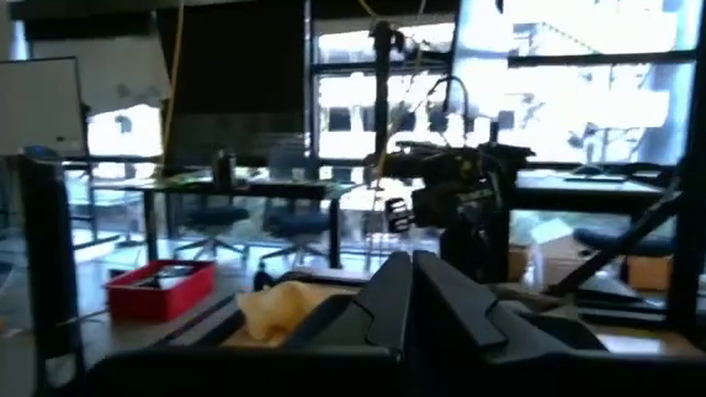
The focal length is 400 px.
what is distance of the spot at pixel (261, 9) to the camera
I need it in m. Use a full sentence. Seen from the camera, the spot at pixel (261, 9) lies at a depth of 3.24m.
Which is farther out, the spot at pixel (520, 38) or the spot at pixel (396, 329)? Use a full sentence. Between the spot at pixel (520, 38) and the spot at pixel (396, 329), the more distant from the lens is the spot at pixel (520, 38).
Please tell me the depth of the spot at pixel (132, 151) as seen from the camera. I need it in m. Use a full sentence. The picture puts the spot at pixel (132, 151) at a depth of 3.52m.
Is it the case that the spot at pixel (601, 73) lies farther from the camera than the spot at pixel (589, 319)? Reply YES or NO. YES
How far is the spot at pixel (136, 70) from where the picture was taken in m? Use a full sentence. The z-distance from the camera to the spot at pixel (136, 70) is 3.48m.
